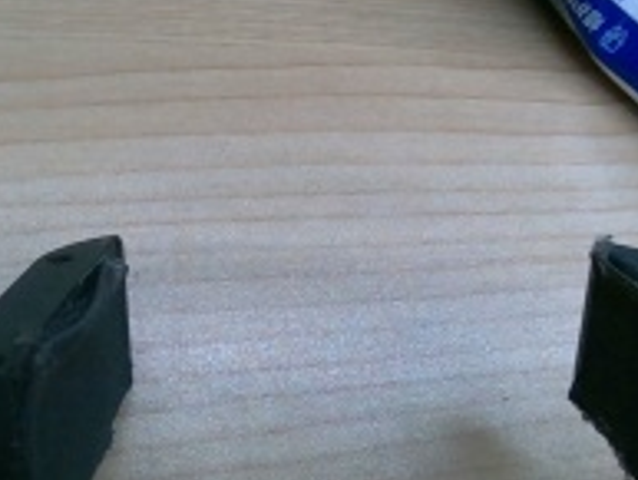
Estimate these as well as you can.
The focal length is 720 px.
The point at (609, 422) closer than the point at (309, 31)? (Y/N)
Y
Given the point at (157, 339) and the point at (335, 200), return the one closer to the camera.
point at (157, 339)
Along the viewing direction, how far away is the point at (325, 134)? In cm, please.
13.7
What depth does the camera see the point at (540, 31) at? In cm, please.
16.9
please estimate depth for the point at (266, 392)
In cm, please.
10.7
